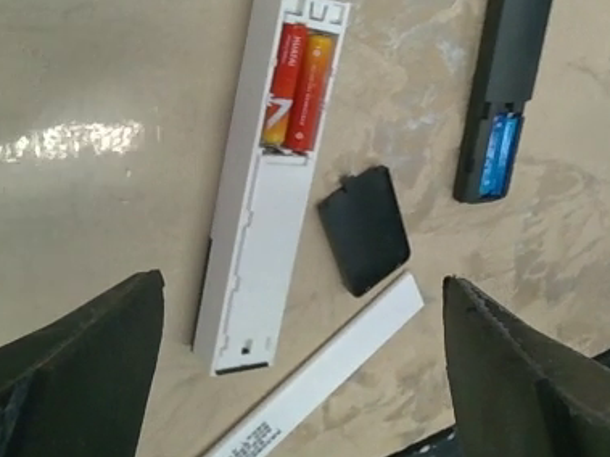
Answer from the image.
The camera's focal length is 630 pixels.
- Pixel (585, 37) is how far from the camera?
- About 13 inches.
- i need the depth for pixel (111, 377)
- About 5 inches.
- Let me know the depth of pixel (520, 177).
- About 14 inches.
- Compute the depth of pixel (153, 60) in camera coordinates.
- About 8 inches.
